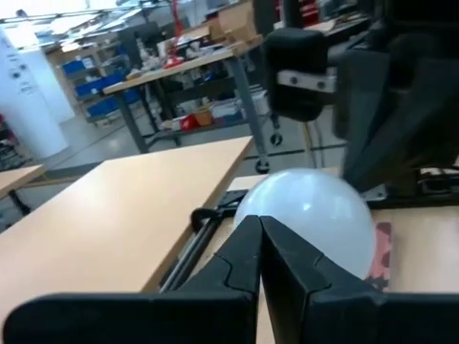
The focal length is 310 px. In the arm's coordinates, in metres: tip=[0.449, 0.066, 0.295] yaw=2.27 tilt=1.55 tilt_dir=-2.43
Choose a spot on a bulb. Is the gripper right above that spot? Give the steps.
Bulb: pixel (311, 215)
Spot straight below the gripper: below the picture
Gap right in the picture ≈ 0.021 m
Gap up in the picture ≈ 0.020 m
Picture right, in the arm's axes = (cos(yaw), sin(yaw)) = (cos(2.27), sin(2.27)) = (-0.644, 0.765)
Picture up, in the arm's axes = (-sin(yaw), cos(yaw)) = (-0.765, -0.644)
Move = gap right × picture right + gap up × picture up = 0.021 × (-0.644, 0.765) + 0.020 × (-0.765, -0.644) = (-0.029, 0.003) m
Goal = tip + move = (0.449, 0.066) + (-0.029, 0.003) = (0.420, 0.069) m
Length of the move = √((-0.029)² + 0.003²) = 0.029 m
Lined up (within 0.02 m)? 0.029 ≥ 0.02, so no
